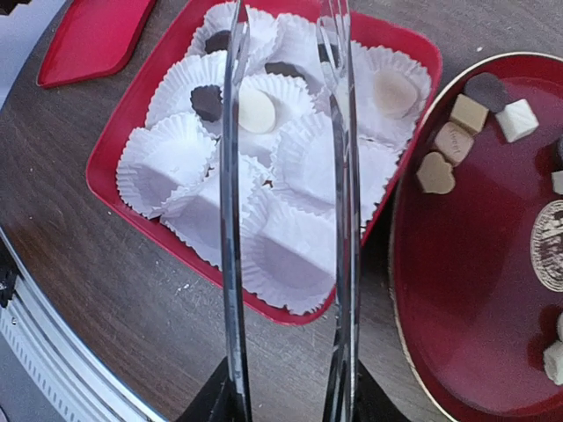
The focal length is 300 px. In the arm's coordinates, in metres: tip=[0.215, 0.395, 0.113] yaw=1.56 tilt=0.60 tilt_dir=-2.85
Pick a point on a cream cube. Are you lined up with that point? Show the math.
Cream cube: pixel (516, 120)
Going straight down, the gripper lands at: (320, 312)
Error right in the image ≈ 0.151 m
Error up in the image ≈ 0.124 m
Image right, in the arm's axes = (cos(yaw), sin(yaw)) = (cos(1.56), sin(1.56)) = (0.011, 1.000)
Image up, in the arm's axes = (-sin(yaw), cos(yaw)) = (-1.000, 0.011)
Move = error right * image right + error up * image up = 0.151 * (0.011, 1.000) + 0.124 * (-1.000, 0.011) = (-0.122, 0.152) m
Goal = tip + move = (0.215, 0.395) + (-0.122, 0.152) = (0.093, 0.547) m
Distance to move = sqrt((-0.122)^2 + 0.152^2) = 0.195 m
Lined up (within 0.02 m)? 0.195 >= 0.02, so no
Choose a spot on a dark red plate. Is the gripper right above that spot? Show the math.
Dark red plate: pixel (478, 314)
Going straight down, the gripper lands at: (320, 312)
Error right in the image ≈ 0.112 m
Error up in the image ≈ -0.009 m
Image right, in the arm's axes = (cos(yaw), sin(yaw)) = (cos(1.56), sin(1.56)) = (0.011, 1.000)
Image up, in the arm's axes = (-sin(yaw), cos(yaw)) = (-1.000, 0.011)
Move = error right * image right + error up * image up = 0.112 * (0.011, 1.000) + (-0.009) * (-1.000, 0.011) = (0.010, 0.112) m
Goal = tip + move = (0.215, 0.395) + (0.010, 0.112) = (0.225, 0.507) m
Distance to move = sqrt(0.010^2 + 0.112^2) = 0.112 m
Lined up (within 0.02 m)? 0.112 >= 0.02, so no
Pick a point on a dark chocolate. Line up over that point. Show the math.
Dark chocolate: pixel (484, 88)
Going straight down, the gripper lands at: (320, 312)
Error right in the image ≈ 0.127 m
Error up in the image ≈ 0.147 m
Image right, in the arm's axes = (cos(yaw), sin(yaw)) = (cos(1.56), sin(1.56)) = (0.011, 1.000)
Image up, in the arm's axes = (-sin(yaw), cos(yaw)) = (-1.000, 0.011)
Move = error right * image right + error up * image up = 0.127 * (0.011, 1.000) + 0.147 * (-1.000, 0.011) = (-0.146, 0.129) m
Goal = tip + move = (0.215, 0.395) + (-0.146, 0.129) = (0.069, 0.524) m
Distance to move = sqrt((-0.146)^2 + 0.129^2) = 0.195 m
Lined up before moving (within 0.02 m)? 0.195 >= 0.02, so no
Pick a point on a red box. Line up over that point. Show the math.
Red box: pixel (374, 32)
Going straight down, the gripper lands at: (320, 312)
Error right in the image ≈ 0.047 m
Error up in the image ≈ 0.175 m
Image right, in the arm's axes = (cos(yaw), sin(yaw)) = (cos(1.56), sin(1.56)) = (0.011, 1.000)
Image up, in the arm's axes = (-sin(yaw), cos(yaw)) = (-1.000, 0.011)
Move = error right * image right + error up * image up = 0.047 * (0.011, 1.000) + 0.175 * (-1.000, 0.011) = (-0.174, 0.049) m
Goal = tip + move = (0.215, 0.395) + (-0.174, 0.049) = (0.041, 0.444) m
Distance to move = sqrt((-0.174)^2 + 0.049^2) = 0.181 m
Lined up before moving (within 0.02 m)? 0.181 >= 0.02, so no
